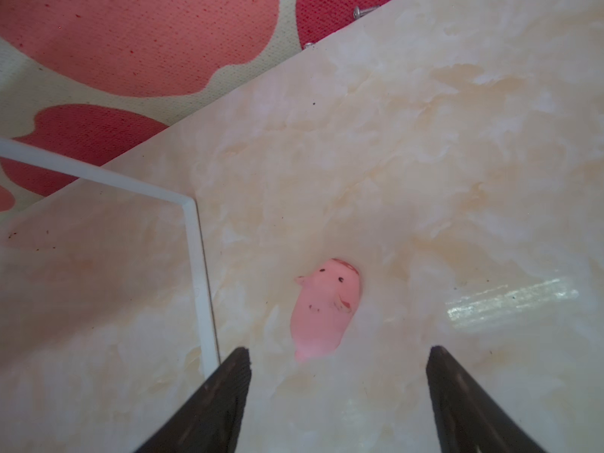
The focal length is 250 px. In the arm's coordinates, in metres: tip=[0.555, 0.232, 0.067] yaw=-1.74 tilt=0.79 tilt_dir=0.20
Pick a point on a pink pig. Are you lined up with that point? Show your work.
Pink pig: at (328, 301)
Where the gripper would land, going straight down: (366, 335)
Error right in the image ~ -0.012 m
Error up in the image ~ 0.018 m
Image right, in the arm's axes = (cos(yaw), sin(yaw)) = (cos(-1.74), sin(-1.74)) = (-0.168, -0.986)
Image up, in the arm's axes = (-sin(yaw), cos(yaw)) = (0.986, -0.168)
Move = error right * image right + error up * image up = -0.012 * (-0.168, -0.986) + 0.018 * (0.986, -0.168) = (0.020, 0.009) m
New position = tip + move = (0.555, 0.232) + (0.020, 0.009) = (0.575, 0.241) m
Distance to move = sqrt(0.020**2 + 0.009**2) = 0.022 m
Lined up (within 0.02 m)? 0.022 >= 0.02, so no
